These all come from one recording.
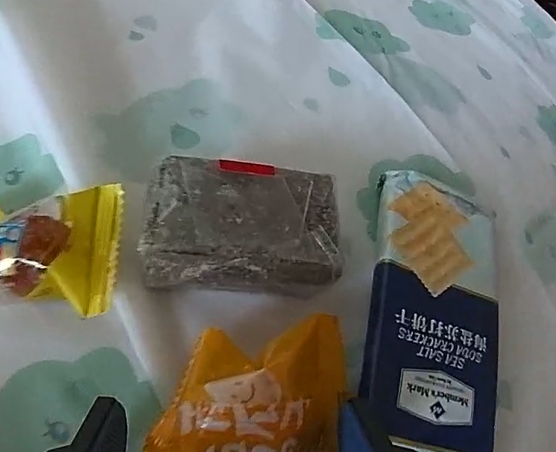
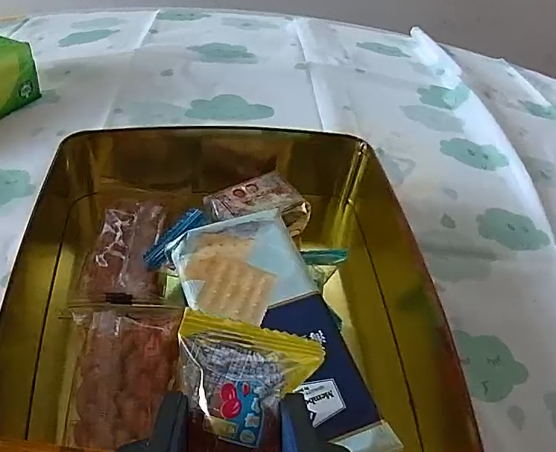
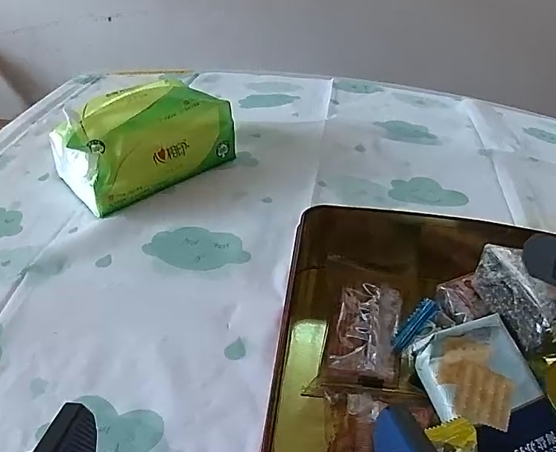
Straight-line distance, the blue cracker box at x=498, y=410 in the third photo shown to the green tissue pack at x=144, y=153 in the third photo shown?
289 mm
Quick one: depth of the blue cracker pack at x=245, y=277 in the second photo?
191 mm
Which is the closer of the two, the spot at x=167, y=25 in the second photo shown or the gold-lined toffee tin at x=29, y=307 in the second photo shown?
the gold-lined toffee tin at x=29, y=307 in the second photo shown
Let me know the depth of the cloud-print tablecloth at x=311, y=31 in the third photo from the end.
242 mm
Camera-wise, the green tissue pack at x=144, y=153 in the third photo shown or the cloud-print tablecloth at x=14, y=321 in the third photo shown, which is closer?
the cloud-print tablecloth
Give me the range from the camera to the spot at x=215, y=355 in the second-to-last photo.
121 mm
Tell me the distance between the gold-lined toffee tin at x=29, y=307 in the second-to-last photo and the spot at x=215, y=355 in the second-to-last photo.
106 mm
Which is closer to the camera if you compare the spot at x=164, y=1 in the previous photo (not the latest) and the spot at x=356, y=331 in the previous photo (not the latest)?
the spot at x=356, y=331 in the previous photo (not the latest)
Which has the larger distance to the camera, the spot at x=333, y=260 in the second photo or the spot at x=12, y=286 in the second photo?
the spot at x=333, y=260 in the second photo
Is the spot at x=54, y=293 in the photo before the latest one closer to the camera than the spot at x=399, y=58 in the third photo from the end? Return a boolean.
true
